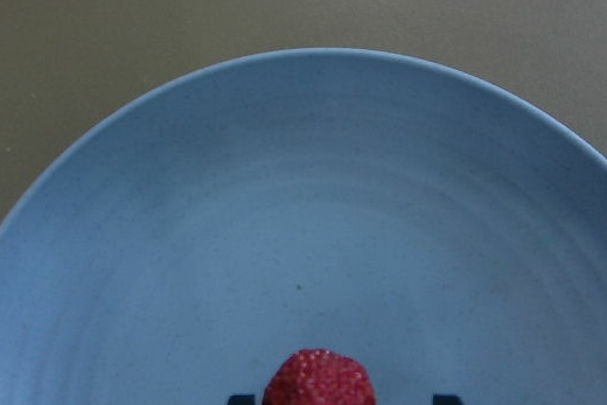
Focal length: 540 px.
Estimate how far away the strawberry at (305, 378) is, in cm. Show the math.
Real span ~ 2.8 cm
Opposite edges: (271, 378), (369, 378)
Apparent span = 369 - 271 = 98 px
Distance = focal length * real span / apparent span = 540 * 2.8 / 98 = 15.4 cm
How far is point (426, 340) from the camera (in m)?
0.168
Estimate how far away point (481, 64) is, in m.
0.201
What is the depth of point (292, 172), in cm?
18.6
